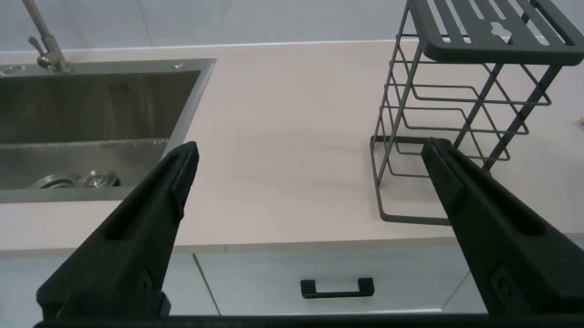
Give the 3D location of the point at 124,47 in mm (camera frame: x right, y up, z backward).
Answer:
(-419, 311, -756)

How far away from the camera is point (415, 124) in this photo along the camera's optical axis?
46.4cm

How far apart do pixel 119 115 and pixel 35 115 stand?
0.201 meters

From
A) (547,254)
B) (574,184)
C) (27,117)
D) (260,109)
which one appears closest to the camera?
(547,254)

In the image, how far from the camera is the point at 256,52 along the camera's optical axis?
688 mm

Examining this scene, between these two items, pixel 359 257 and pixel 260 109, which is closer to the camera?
pixel 359 257

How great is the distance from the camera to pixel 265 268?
37.8 cm

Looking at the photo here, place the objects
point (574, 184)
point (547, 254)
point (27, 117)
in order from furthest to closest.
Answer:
1. point (27, 117)
2. point (574, 184)
3. point (547, 254)

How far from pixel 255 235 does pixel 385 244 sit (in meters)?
0.142

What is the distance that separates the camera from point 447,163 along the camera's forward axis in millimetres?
110

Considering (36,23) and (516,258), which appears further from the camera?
(36,23)

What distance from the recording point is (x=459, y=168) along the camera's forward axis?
0.105 m

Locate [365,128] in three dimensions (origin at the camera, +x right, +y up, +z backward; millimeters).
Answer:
(120, 64, -463)

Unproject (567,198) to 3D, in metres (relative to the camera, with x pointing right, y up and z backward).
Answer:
(0.330, -0.035, -0.345)

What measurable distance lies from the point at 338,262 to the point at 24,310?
0.471m

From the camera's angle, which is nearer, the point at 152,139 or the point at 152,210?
the point at 152,210

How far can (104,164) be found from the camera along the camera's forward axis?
0.691m

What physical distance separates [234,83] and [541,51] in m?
0.486

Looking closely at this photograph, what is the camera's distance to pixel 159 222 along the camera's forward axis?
0.289 feet

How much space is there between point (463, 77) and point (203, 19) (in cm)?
59.1

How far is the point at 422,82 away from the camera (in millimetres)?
557

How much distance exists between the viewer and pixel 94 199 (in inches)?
14.83

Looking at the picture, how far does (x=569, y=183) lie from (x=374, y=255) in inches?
10.14
